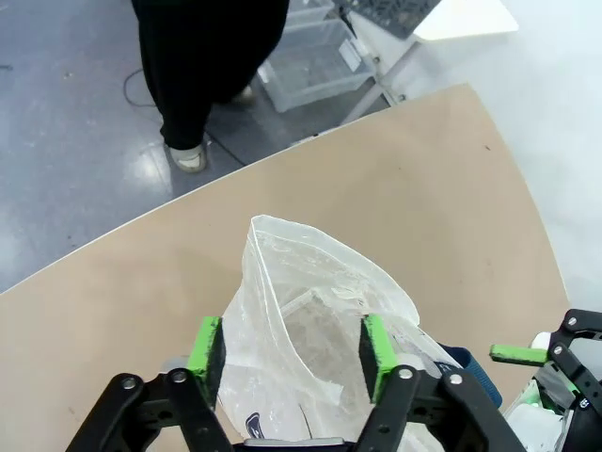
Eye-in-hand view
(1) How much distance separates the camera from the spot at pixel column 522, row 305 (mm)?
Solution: about 520 mm
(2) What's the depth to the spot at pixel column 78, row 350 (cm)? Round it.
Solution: about 32 cm
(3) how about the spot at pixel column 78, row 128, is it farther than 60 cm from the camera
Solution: yes
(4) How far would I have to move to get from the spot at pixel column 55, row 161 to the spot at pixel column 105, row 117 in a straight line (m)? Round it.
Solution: about 0.28 m
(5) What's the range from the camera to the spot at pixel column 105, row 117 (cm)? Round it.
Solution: about 119 cm
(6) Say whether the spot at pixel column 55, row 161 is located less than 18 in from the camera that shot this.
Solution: no
